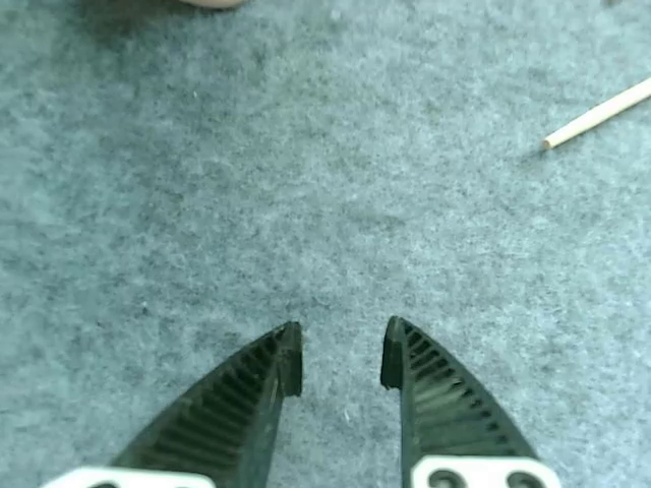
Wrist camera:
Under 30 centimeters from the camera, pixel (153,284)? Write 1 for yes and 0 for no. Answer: 1
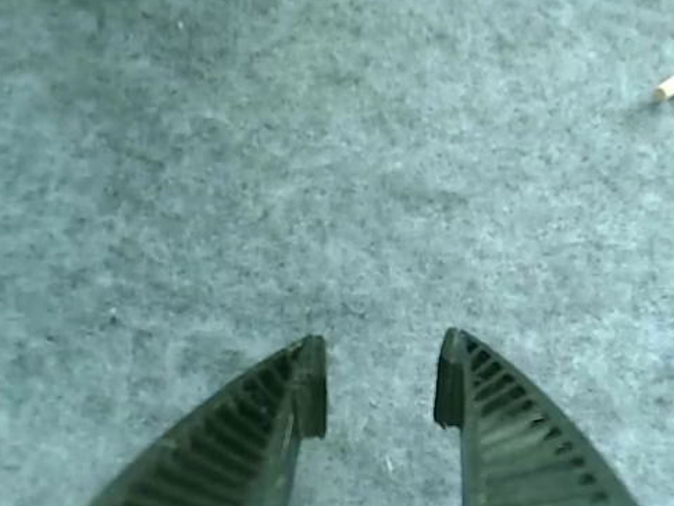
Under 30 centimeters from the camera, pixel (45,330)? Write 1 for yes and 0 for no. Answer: 1
